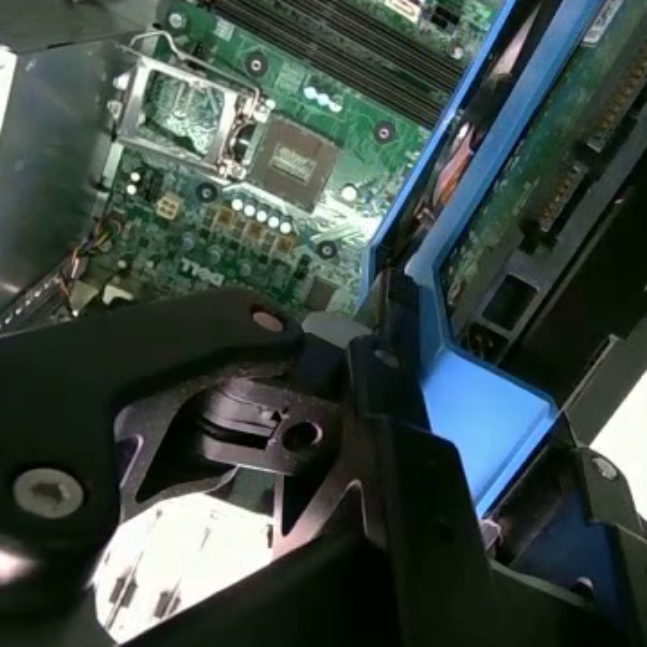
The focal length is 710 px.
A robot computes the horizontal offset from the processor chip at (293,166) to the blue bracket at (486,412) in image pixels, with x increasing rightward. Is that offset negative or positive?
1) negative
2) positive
2
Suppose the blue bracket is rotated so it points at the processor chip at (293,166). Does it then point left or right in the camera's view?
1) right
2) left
2
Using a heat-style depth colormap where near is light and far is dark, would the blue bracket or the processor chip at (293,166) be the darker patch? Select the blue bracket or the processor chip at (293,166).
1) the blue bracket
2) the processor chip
2
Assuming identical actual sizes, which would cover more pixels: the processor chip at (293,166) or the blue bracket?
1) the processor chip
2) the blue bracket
2
